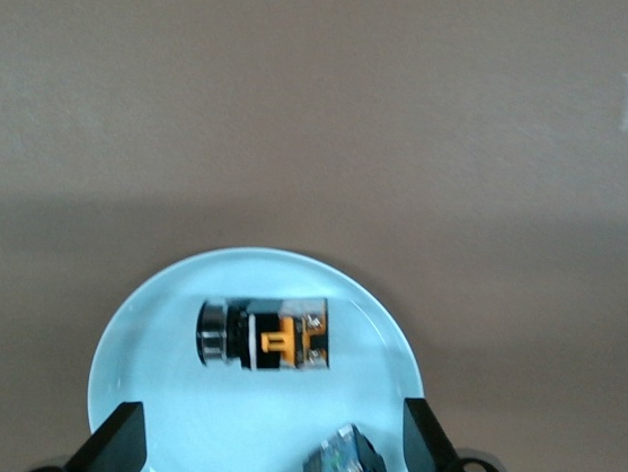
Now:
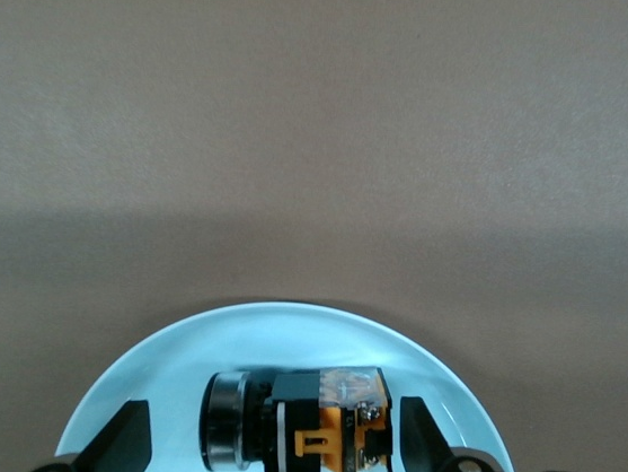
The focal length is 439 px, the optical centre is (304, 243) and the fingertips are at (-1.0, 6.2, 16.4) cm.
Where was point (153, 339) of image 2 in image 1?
[162, 275]
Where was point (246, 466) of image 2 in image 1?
[230, 362]
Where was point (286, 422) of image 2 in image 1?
[255, 327]
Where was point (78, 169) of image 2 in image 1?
[103, 152]
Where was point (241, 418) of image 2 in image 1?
[225, 328]
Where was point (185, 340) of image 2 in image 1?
[183, 277]
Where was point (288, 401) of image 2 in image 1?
[256, 313]
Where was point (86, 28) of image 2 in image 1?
[108, 46]
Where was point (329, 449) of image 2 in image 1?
[286, 347]
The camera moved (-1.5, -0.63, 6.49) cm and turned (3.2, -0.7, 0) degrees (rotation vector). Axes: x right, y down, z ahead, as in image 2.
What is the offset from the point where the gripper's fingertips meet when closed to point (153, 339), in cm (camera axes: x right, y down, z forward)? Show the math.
Same point in image 1: (162, 275)
Lens distortion: small
With the camera's turn undone = (162, 275) rotated by (-3.2, 0.7, 0) degrees = (167, 300)
Parallax in y = 300 - 339 = -39 px
Pixels from centre = 300 - 243 = 57 px
Depth = (focal length · move down - pixels from centre · move ahead) / parallax = (439 · (-0.63) - 57 · 6.49) / (-39) = (-276.57 - 369.93) / (-39) = -646.5 / (-39) = 16.6 cm
Right of the camera = (x - centre x) · depth / focal length = (153 - 304) · 16.6 / 439 = -5.7 cm
Down from the camera = (y - centre y) · depth / focal length = (339 - 243) · 16.6 / 439 = 3.6 cm
Offset = (right, down, depth) - fingertips = (-5.7, 3.6, 16.6) - (-1.0, 6.2, 16.4) = (-4.7, -2.6, 0.2) cm
Would closing now pinch that exact spot? no
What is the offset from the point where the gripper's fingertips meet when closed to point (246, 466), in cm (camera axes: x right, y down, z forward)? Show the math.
Same point in image 1: (230, 362)
Lens distortion: small
With the camera's turn undone = (230, 362) rotated by (-3.2, 0.7, 0) degrees = (234, 388)
Parallax in y = 388 - 466 = -78 px
Pixels from centre = 388 - 243 = 145 px
Depth = (focal length · move down - pixels from centre · move ahead) / parallax = (439 · (-0.63) - 145 · 6.49) / (-78) = (-276.57 - 941.05) / (-78) = -1217.62 / (-78) = 15.6 cm
Right of the camera = (x - centre x) · depth / focal length = (246 - 304) · 15.6 / 439 = -2.1 cm
Down from the camera = (y - centre y) · depth / focal length = (466 - 243) · 15.6 / 439 = 7.9 cm
Offset = (right, down, depth) - fingertips = (-2.1, 7.9, 15.6) - (-1.0, 6.2, 16.4) = (-1.1, 1.7, -0.8) cm
Would closing now pinch that exact spot? maybe
